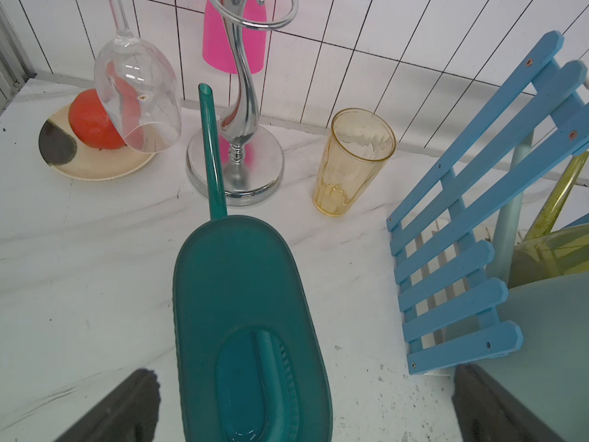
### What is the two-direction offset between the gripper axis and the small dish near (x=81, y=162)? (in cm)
28.5 cm to the left and 5.6 cm down

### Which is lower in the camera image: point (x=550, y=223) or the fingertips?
the fingertips

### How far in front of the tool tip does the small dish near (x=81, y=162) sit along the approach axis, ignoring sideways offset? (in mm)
338 mm

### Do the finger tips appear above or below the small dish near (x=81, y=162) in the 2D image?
below

